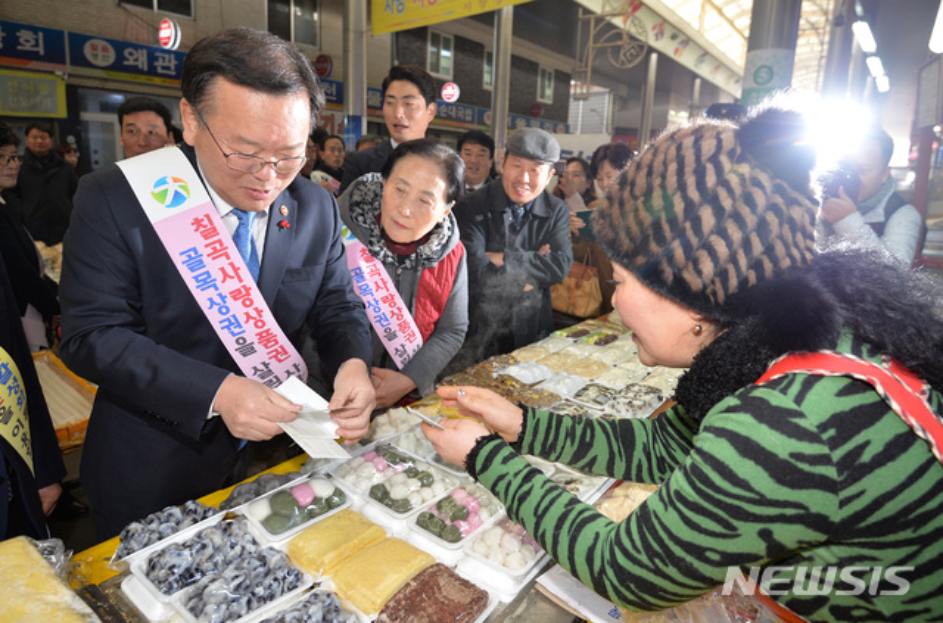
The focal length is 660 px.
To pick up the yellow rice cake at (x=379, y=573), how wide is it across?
0.075 meters
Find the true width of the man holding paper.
0.503 meters
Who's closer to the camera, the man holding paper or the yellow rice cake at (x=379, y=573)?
the yellow rice cake
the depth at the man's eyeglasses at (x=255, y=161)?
1.012 meters
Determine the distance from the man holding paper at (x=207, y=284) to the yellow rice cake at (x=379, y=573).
0.551 meters
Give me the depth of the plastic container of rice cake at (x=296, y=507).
1.044 meters
